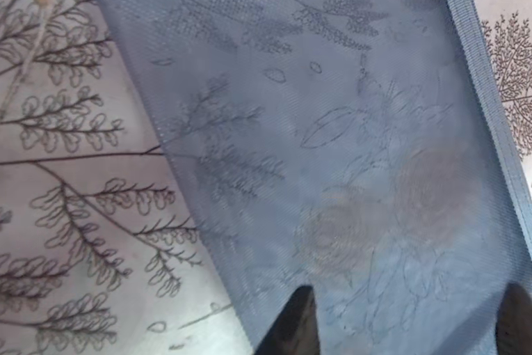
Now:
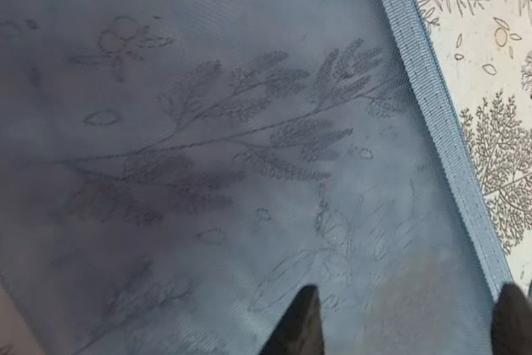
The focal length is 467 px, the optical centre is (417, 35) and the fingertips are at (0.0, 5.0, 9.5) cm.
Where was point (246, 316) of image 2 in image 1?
[299, 150]
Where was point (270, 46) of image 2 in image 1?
out of view
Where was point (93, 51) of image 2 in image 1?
out of view
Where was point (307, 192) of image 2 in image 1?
[351, 58]
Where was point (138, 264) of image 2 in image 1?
[217, 82]
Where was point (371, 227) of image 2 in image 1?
[402, 103]
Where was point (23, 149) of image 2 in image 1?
out of view
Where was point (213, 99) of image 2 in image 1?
out of view
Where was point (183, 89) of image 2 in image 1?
out of view
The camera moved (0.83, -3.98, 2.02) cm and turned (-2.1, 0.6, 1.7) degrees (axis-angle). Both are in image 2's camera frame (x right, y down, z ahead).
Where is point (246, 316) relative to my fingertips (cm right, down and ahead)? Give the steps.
Match in image 1: (299, 150)
Lens distortion: small
Without the rotation = (299, 150) rotated by (2.1, -0.6, -1.7) degrees = (298, 136)
Shift in y = 136 - 316 = -180 px
Pixels from centre = 136 - 35 = 101 px
Depth = (focal length × move down - pixels from centre × move ahead) / shift = (467 × (-3.98) - 101 × 2.02) / (-180) = (-1858.66 - 204.02) / (-180) = -2062.68 / (-180) = 11.5 cm
Right of the camera ≈ -4.1 cm
Down from the camera ≈ 6.5 cm
From the fingertips = (right, down, depth) - fingertips = (-4.1, 6.5, 11.5) - (0.0, 5.0, 9.5) = (-4.1, 1.5, 2.0) cm
If I closed now, would that point be between the fingertips? no
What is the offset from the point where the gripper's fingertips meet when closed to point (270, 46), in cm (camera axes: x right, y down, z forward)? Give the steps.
Match in image 1: out of view, so can't triangulate
Estimated depth ≈ 12.7 cm
Right of the camera = (x - centre x) × depth / focal length = (270 - 417) × 12.7 / 467 = -4.0 cm
Down from the camera = (y - centre y) × depth / focal length = (46 - 35) × 12.7 / 467 = 0.3 cm
From the fingertips = (right, down, depth) - fingertips = (-4.0, 0.3, 12.7) - (0.0, 5.0, 9.5) = (-4.0, -4.7, 3.2) cm
If I closed now, would that point be between the fingertips? no
